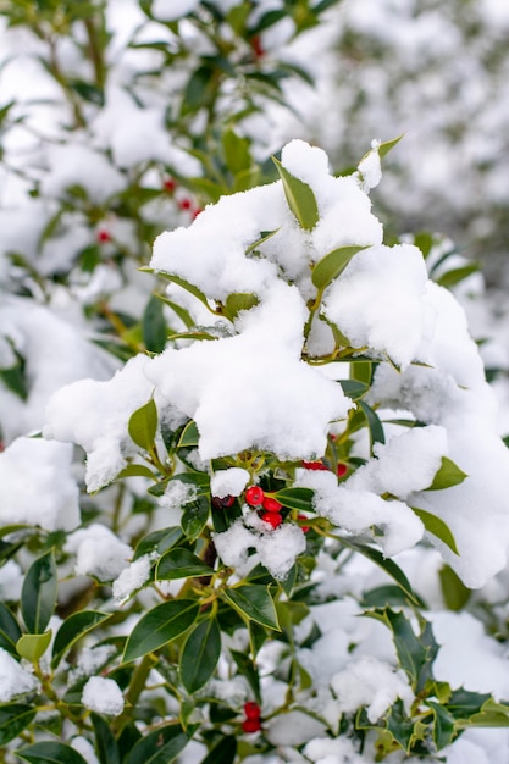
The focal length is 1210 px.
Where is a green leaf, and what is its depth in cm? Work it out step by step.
Pixel: (39, 593)
Edges: (33, 634), (46, 552)
Size in the image = √((46 − 33)² + (634 − 552)²) = 83 px
True size ≈ 5.5 cm
Distance from the camera = focal length × true size / size in the image = 1210 × 5.5 / 83 = 80.2 cm
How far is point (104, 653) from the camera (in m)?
0.818
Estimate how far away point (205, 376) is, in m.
0.642
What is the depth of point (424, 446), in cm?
70.8
